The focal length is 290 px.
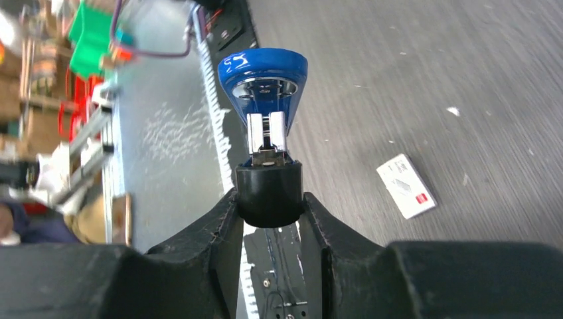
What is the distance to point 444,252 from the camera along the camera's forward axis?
0.109ft

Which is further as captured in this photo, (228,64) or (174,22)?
(174,22)

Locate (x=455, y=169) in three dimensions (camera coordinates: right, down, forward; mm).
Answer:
(163, 6, 262)

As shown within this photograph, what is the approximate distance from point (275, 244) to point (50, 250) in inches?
14.21

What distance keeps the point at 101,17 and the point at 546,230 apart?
3.280 ft

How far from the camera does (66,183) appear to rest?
0.845 m

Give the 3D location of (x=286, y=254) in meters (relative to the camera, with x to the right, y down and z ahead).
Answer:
(0.011, 0.117, 0.368)

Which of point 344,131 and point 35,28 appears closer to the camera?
point 344,131

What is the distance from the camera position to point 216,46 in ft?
1.627

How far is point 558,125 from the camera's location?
0.729ft

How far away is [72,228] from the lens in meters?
0.966

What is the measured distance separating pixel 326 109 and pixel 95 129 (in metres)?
0.733

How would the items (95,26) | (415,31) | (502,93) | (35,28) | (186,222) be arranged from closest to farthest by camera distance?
(502,93)
(415,31)
(186,222)
(95,26)
(35,28)

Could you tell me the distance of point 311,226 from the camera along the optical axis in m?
0.106

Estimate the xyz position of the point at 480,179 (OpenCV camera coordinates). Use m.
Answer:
(0.178, 0.015, 0.250)

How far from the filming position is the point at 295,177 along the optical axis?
0.120 meters

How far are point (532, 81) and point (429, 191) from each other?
0.121m

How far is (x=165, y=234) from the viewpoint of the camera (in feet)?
1.785

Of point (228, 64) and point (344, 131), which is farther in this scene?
point (344, 131)

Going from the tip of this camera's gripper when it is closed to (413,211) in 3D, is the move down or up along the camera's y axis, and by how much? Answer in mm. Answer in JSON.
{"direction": "down", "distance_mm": 26}

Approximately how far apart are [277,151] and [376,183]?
8.46 inches

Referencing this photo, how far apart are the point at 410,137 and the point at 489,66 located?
8.9 centimetres

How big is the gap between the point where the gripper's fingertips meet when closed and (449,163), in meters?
0.201

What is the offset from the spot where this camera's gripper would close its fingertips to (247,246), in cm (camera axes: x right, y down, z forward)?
(-4.0, 10.1, 25.9)

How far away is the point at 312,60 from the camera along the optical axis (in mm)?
377

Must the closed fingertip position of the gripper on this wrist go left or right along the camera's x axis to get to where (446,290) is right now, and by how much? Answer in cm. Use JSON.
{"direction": "right", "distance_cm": 2.1}

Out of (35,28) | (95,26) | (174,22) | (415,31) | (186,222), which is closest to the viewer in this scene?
(415,31)
